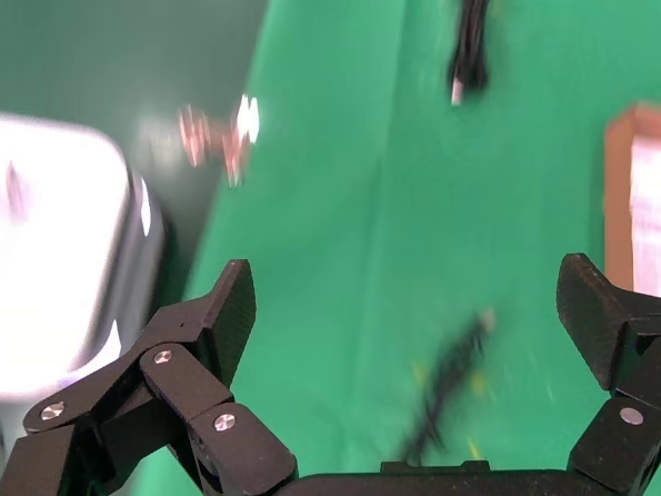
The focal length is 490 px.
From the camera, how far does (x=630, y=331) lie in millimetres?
105

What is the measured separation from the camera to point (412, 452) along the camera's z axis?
1.405 ft

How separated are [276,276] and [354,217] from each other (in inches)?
4.05

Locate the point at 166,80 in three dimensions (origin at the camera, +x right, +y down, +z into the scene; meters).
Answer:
(-0.184, -0.189, 0.562)

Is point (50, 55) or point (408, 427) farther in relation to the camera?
point (50, 55)

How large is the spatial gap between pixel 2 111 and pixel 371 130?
391 mm

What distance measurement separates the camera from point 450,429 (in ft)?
1.43

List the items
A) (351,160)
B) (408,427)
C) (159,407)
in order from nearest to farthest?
1. (159,407)
2. (408,427)
3. (351,160)

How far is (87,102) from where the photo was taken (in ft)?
1.79

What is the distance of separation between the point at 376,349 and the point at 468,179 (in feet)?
0.72

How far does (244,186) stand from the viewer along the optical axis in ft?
1.69

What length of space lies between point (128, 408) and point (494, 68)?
616mm

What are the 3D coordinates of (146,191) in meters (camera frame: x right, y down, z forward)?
(-0.173, -0.053, 0.473)

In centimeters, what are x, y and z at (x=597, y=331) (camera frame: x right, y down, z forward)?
(6.9, 2.2, 11.9)

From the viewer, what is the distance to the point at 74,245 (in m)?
0.44

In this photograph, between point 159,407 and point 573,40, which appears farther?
point 573,40

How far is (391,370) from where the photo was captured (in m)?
0.46

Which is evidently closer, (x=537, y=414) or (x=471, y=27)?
(x=537, y=414)

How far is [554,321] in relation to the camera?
1.570 ft

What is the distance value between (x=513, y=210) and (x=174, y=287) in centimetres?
36.5

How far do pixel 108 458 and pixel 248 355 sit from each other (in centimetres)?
36.3

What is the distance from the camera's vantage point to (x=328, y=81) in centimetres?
57.3

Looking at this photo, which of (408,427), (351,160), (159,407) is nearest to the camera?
(159,407)
